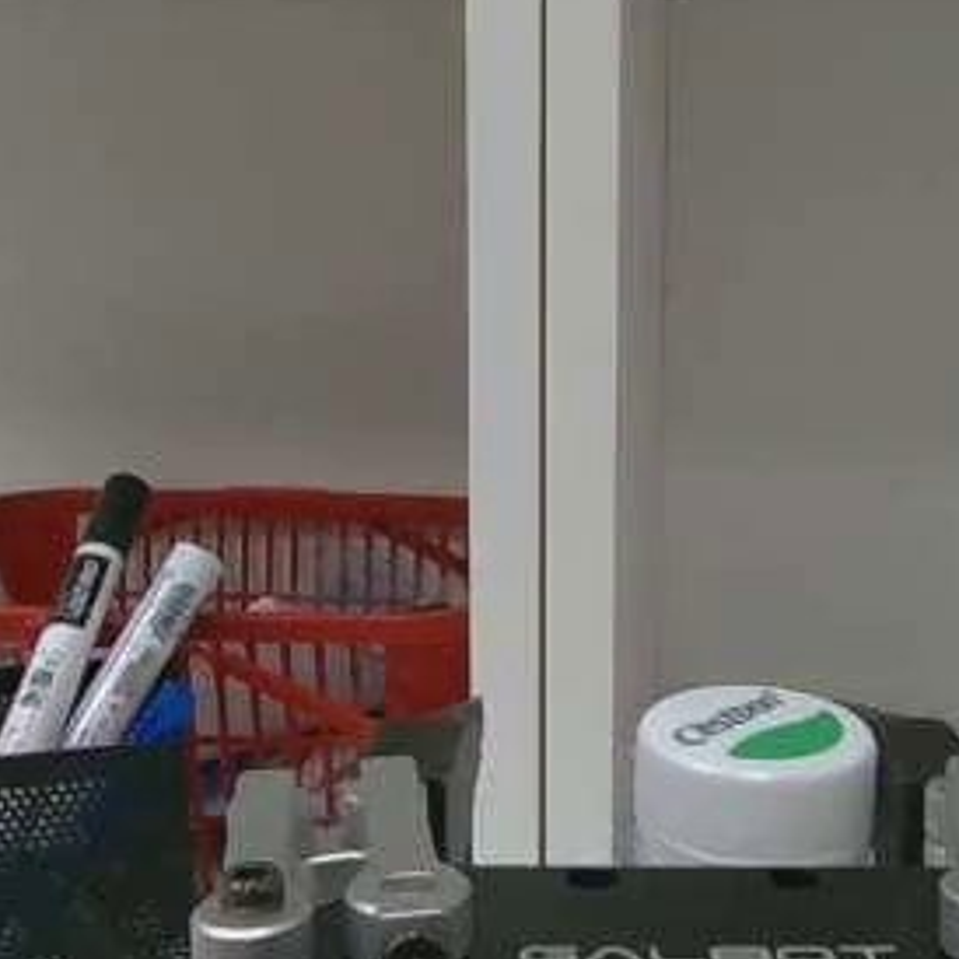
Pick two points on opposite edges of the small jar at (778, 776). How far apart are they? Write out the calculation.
True span ≈ 3.1 cm
Edges: (635, 776), (876, 776)
Apparent span = 876 − 635 = 241 px
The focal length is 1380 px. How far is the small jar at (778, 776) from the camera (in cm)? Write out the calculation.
Distance from the camera = focal length × true span / apparent span = 1380 × 3.1 / 241 = 17.8 cm
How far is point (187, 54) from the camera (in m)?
0.572
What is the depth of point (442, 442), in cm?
59.4
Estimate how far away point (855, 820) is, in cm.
17.3
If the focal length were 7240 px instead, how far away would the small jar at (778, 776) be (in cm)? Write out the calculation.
Distance from the camera = focal length × true span / apparent span = 7240 × 3.1 / 241 = 93.1 cm
